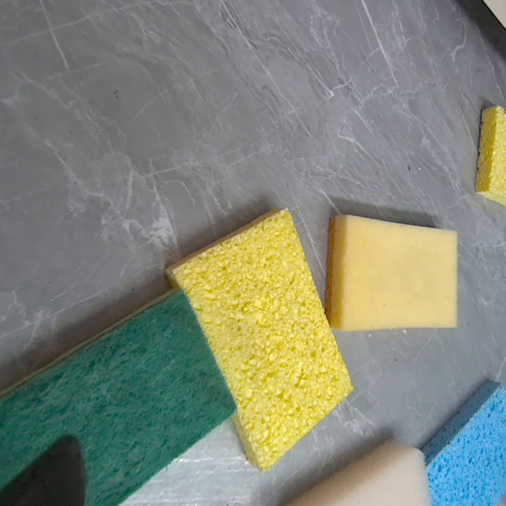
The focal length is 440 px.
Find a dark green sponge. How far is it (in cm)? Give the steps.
Location: (134, 392)
Edges: (46, 367), (125, 498)
Apparent size = sqrt((125 - 46)^2 + (498 - 367)^2) = 153 px
Actual size: about 6.7 cm
Distance from the camera = focal length * actual size / apparent size = 440 * 6.7 / 153 = 19.3 cm
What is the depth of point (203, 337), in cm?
22.4
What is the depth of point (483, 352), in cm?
38.4
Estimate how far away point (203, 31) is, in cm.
25.7
